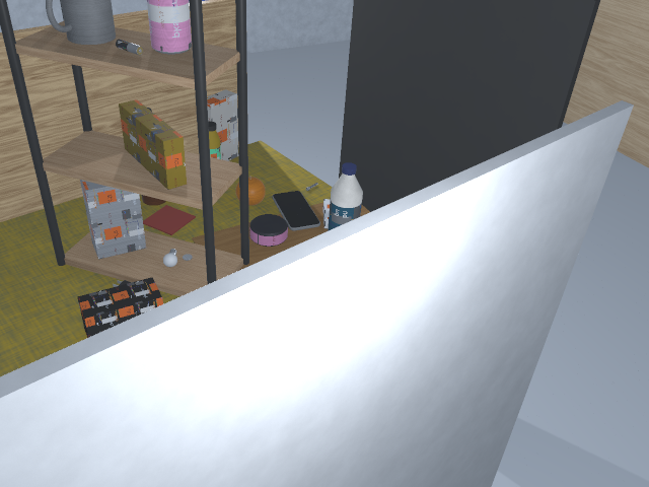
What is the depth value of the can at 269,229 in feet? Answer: 4.6ft
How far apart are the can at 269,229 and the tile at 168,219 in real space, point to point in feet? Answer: 0.8ft
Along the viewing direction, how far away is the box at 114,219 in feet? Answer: 4.1ft
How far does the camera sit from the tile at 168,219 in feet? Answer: 4.8ft
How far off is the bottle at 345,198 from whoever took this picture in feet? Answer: 4.3ft
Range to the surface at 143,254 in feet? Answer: 4.3ft
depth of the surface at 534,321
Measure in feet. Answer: 3.8ft
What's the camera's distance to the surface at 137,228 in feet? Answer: 4.3ft
